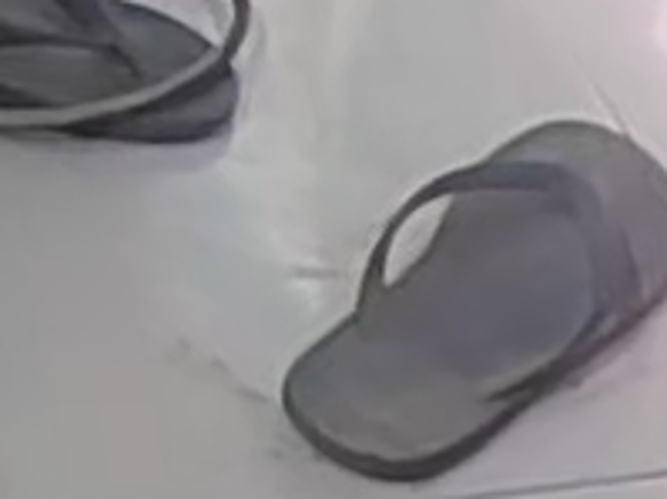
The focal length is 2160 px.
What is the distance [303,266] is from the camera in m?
1.080

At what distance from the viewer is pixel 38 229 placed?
1038mm

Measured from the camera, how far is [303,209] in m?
1.109

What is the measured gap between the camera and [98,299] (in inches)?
40.12

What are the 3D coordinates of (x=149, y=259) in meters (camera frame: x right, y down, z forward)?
(-0.089, 0.005, 1.046)

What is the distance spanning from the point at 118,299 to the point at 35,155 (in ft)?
0.337

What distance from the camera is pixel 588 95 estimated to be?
123.9cm

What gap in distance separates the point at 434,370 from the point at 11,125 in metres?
0.259

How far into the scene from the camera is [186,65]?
1.144 meters

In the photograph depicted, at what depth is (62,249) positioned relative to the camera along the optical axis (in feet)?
3.376

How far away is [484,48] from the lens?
1.246 metres

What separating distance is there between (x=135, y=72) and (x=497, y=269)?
0.221m

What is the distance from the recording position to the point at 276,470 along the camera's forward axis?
3.175ft

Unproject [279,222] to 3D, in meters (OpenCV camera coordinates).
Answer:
(-0.027, -0.014, 1.096)

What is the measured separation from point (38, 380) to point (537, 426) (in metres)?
0.227

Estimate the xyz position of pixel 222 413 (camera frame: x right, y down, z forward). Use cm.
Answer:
(-5.0, 7.5, 98.9)
